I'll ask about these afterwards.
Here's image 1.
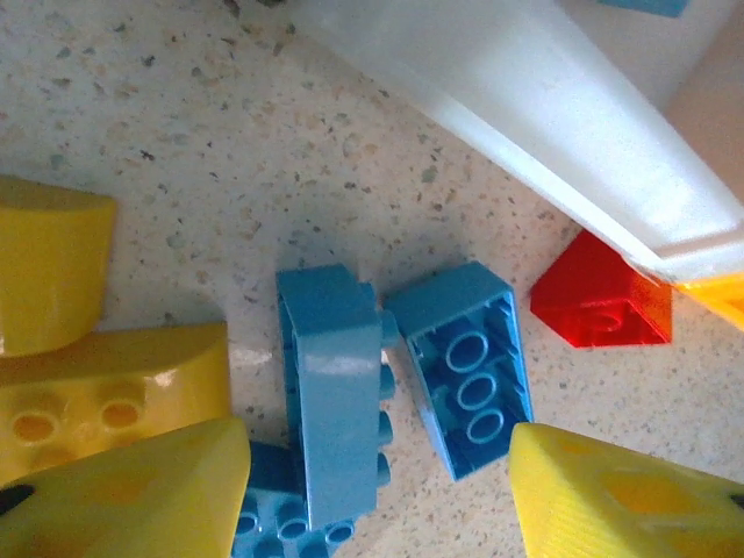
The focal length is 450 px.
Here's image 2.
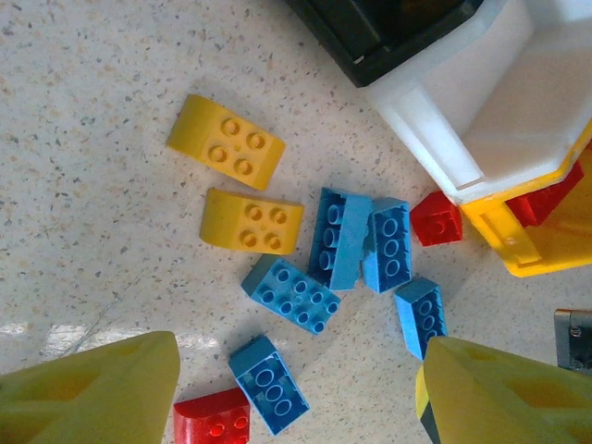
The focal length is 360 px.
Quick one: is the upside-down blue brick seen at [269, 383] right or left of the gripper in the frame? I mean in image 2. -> left
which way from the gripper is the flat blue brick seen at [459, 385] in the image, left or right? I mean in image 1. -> right
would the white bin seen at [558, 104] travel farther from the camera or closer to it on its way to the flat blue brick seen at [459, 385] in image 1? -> farther
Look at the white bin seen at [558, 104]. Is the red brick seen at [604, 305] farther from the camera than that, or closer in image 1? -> farther
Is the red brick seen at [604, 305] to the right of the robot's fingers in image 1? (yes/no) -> yes
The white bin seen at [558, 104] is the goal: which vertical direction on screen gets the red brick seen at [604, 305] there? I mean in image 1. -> up
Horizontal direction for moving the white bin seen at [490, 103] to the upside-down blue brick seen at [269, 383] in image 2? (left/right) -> left
